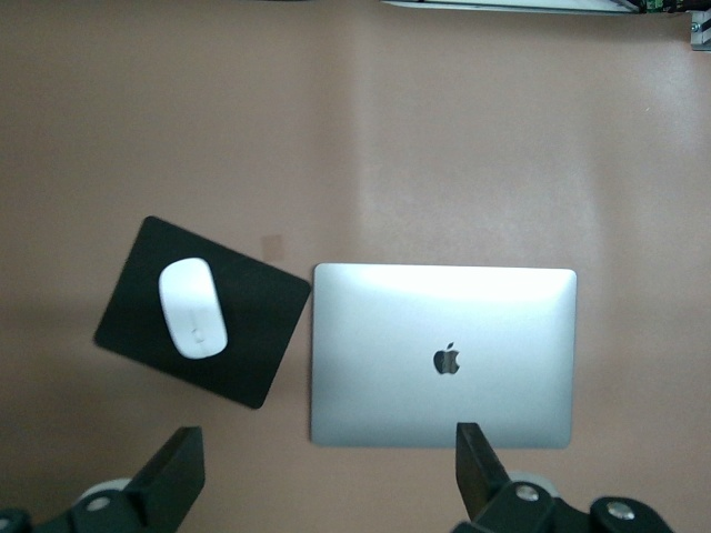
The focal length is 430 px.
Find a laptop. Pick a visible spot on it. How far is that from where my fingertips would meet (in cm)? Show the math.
Where the fingertips would meet: pixel (332, 433), depth ≈ 16.4 cm
Laptop: pixel (426, 349), depth ≈ 49.4 cm
Forward = object depth − fingertip depth = 49.4 − 16.4 = 33.0 cm
Right of the fingertips ≈ 8.7 cm
Down from the fingertips ≈ 2.7 cm
Total distance = √(forward² + right² + down²) = √(33.0² + 8.7² + 2.7²) = 34.2 cm
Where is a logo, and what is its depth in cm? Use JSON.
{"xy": [446, 358], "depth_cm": 49.6}
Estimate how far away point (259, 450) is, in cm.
49.7
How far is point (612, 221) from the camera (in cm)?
50.4
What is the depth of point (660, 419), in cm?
51.2
